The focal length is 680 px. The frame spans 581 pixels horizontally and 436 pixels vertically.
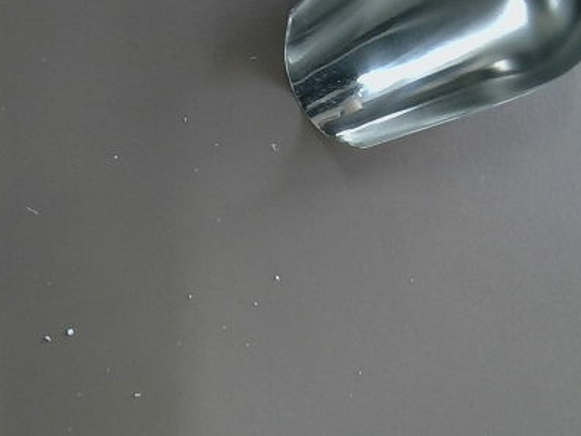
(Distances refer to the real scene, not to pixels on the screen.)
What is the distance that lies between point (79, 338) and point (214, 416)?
7.6 cm

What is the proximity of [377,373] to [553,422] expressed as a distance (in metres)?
0.09

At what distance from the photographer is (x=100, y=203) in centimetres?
32.7

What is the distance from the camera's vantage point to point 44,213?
0.33m

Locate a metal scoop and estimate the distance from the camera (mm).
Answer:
(457, 6), 304 mm

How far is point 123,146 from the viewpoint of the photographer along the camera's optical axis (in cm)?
32.7

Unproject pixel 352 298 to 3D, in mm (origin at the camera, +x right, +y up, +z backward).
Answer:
(31, -40, -332)

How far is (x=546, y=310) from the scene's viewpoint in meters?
0.34

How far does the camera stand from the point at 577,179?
0.33 metres

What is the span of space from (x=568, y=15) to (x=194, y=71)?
17.2 cm

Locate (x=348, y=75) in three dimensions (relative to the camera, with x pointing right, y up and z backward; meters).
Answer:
(0.027, 0.065, -0.312)

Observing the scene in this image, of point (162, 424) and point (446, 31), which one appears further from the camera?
point (162, 424)

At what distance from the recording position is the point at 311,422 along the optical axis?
0.33 metres

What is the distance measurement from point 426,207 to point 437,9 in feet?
0.30

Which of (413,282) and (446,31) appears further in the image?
(413,282)

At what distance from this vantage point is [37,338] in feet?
1.08

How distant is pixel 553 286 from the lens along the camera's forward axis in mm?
334
